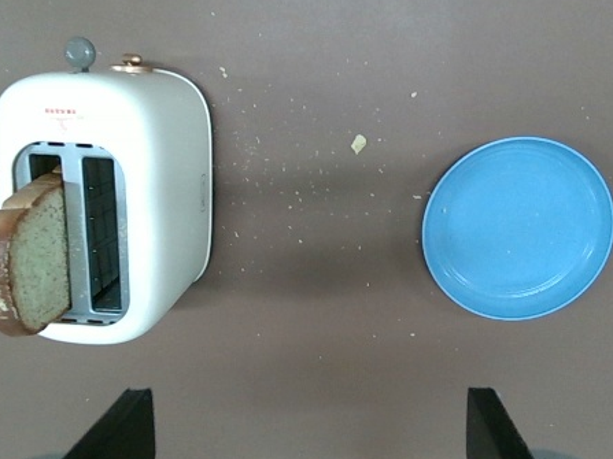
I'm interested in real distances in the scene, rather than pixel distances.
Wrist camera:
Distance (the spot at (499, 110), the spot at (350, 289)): 25.0 cm
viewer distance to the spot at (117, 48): 54.3 cm
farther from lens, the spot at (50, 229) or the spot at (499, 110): the spot at (499, 110)
